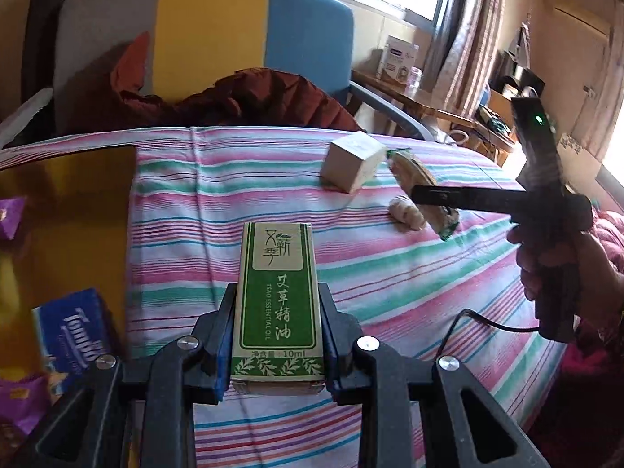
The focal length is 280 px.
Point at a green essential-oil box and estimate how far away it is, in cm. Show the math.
Pixel: (277, 299)
Opposite edges: (235, 304), (319, 304)
Apparent span = 319 - 235 = 84 px
Physical span ≈ 3.0 cm
Distance from the camera = focal length × physical span / apparent span = 280 × 3.0 / 84 = 10.0 cm
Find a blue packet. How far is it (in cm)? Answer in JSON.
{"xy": [76, 335], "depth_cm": 11.7}
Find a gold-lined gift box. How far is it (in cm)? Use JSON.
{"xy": [59, 191], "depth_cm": 23.6}
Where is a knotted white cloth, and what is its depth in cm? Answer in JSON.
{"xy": [406, 211], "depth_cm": 30.6}
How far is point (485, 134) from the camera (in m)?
1.389
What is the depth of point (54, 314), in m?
0.121
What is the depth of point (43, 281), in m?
0.166
